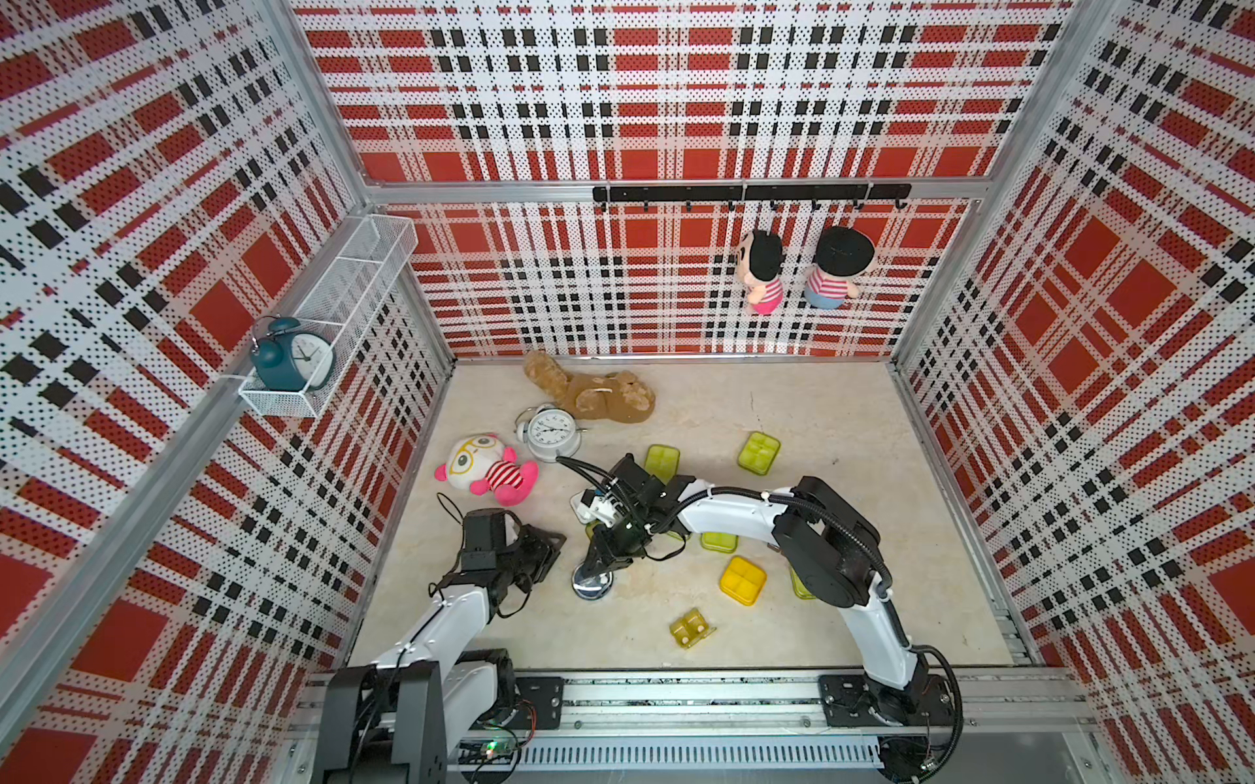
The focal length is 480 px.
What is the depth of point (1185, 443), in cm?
60.6
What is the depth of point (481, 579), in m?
0.651
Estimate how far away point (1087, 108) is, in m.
0.738
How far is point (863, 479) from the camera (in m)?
1.020
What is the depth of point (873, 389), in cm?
119.7
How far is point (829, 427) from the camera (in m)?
1.108
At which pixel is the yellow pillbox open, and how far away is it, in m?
(742, 581), 0.865 m
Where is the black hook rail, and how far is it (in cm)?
(898, 191), 90.2 cm
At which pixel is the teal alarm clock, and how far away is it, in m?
(284, 357), 0.622 m
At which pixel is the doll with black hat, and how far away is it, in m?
(842, 253), 0.946 m
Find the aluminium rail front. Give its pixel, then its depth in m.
(1063, 700), 0.762 m
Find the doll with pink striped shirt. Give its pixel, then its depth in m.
(760, 264), 0.973 m
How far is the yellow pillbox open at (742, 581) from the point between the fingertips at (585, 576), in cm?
28.3
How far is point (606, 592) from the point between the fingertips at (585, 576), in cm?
4.9
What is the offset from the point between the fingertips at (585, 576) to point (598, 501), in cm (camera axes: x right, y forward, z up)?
2.2, 0.6, 13.1
